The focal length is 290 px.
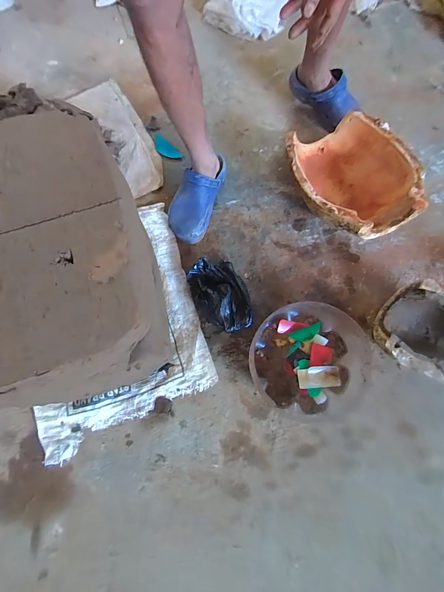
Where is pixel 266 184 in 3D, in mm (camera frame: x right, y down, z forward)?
(131, -326, 847)

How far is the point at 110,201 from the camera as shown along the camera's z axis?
16.54 inches

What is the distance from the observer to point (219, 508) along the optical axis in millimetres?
621

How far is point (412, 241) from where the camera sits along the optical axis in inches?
31.10

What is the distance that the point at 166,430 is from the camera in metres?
0.665

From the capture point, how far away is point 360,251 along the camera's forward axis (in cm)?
77.5

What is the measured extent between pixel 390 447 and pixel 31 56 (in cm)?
160.1

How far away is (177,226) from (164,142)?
1.006ft

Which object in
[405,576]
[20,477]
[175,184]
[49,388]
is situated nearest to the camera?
[49,388]

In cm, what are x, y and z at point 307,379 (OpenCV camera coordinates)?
(19.6, 19.2, 66.3)

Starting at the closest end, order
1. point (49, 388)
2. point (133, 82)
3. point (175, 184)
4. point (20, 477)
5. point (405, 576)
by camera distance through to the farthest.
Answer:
point (49, 388) → point (405, 576) → point (20, 477) → point (175, 184) → point (133, 82)

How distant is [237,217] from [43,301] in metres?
0.558

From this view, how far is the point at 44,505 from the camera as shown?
0.637 meters

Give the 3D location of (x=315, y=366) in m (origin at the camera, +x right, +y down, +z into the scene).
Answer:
(0.216, 0.163, 0.672)

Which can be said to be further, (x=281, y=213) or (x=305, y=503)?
(x=281, y=213)

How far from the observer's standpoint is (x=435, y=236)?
0.783 m

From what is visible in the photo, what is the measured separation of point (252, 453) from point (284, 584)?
0.791 ft

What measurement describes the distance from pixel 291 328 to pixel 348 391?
0.188 m

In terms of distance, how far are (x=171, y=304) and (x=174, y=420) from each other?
0.908 feet

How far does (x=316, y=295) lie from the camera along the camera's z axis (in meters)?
0.726

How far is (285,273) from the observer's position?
75.7 centimetres

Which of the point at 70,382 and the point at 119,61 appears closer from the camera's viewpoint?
the point at 70,382

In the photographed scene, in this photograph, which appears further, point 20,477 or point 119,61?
point 119,61
